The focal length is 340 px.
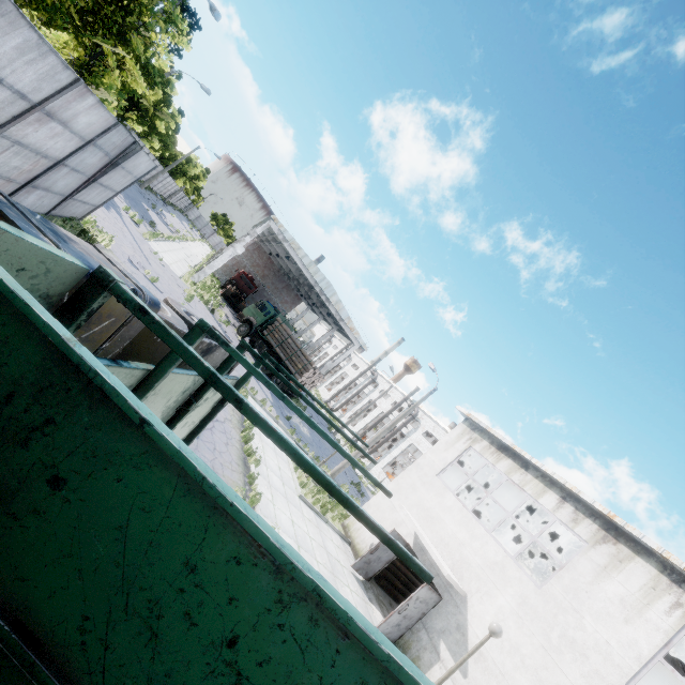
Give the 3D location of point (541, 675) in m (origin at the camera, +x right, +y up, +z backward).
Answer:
(5.20, -8.73, -8.97)

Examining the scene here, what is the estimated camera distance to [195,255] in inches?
1737

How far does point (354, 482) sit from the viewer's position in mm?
28625

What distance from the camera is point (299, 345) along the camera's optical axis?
26.9 m

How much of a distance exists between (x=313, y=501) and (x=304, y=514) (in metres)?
1.63

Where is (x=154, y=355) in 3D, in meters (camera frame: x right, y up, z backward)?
(-2.15, -0.15, -3.93)

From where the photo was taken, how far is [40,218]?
243 cm

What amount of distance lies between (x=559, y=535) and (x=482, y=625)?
12884mm

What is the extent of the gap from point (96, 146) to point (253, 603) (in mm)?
12717

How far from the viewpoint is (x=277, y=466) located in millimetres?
14062

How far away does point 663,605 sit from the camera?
873 cm

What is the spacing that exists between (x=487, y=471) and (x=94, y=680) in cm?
1976

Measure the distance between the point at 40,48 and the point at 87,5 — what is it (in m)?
8.19

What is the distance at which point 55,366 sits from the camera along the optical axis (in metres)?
1.07

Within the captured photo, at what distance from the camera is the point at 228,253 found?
87.1 ft

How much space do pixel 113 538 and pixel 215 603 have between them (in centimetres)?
35

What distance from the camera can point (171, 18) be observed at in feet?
36.5

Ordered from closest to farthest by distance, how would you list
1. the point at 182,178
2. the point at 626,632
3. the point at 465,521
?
the point at 626,632 < the point at 465,521 < the point at 182,178

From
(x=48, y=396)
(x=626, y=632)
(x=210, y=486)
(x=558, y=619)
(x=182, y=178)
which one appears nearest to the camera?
(x=210, y=486)

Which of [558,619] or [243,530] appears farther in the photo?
[558,619]

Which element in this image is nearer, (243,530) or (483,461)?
(243,530)

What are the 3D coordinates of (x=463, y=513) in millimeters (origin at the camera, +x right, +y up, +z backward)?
(4749, -6674, -13391)

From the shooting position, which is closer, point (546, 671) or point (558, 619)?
point (546, 671)
